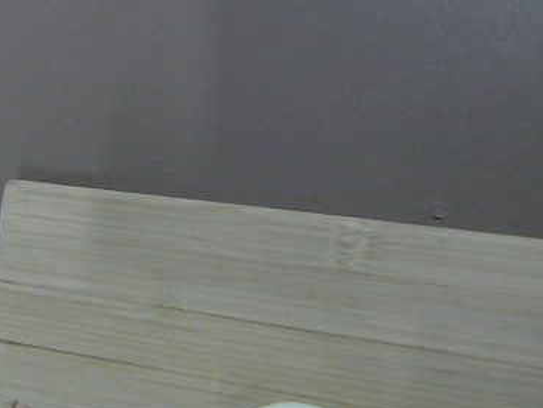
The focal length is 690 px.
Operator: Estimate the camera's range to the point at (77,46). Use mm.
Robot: 295mm
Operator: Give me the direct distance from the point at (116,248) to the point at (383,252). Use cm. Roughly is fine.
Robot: 10cm
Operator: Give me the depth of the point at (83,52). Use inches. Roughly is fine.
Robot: 12in
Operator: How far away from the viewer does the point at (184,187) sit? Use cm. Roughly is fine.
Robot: 28cm
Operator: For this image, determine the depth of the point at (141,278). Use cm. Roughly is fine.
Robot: 26cm
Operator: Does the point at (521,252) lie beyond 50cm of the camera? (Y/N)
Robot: N
